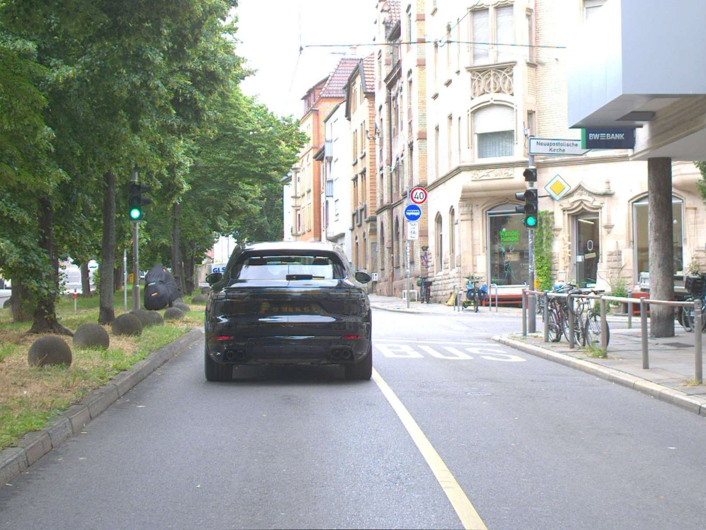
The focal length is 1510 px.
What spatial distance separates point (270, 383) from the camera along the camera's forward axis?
1771 centimetres

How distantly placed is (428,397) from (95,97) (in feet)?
25.5

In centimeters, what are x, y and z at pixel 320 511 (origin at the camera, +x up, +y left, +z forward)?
(-144, 19, 892)

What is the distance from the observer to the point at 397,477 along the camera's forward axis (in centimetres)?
1033

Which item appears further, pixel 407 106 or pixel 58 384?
pixel 407 106

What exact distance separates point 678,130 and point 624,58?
113 inches

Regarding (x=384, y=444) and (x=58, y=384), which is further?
(x=58, y=384)

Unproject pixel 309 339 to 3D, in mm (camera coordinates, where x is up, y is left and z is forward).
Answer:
(-820, 477, 16696)

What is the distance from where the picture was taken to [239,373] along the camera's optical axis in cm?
1735

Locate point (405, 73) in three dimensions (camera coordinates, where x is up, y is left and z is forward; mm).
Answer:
(9346, -2585, 74255)

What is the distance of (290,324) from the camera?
16.7 meters

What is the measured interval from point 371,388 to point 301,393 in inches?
38.7

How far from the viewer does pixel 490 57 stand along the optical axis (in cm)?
5304

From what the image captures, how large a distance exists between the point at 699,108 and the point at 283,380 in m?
10.1

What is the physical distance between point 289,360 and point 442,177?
4542 cm

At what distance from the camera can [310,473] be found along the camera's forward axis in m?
10.4

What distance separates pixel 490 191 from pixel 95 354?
35469mm

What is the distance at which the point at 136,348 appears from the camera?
64.5ft

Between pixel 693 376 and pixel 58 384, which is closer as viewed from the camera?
pixel 58 384

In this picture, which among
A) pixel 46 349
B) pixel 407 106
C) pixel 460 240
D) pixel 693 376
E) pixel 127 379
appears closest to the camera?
pixel 127 379

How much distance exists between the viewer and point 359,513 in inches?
346

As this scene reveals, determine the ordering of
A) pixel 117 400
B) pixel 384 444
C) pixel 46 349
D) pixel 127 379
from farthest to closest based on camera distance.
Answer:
pixel 46 349 > pixel 127 379 > pixel 117 400 > pixel 384 444

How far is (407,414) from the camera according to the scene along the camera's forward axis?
14.2 meters
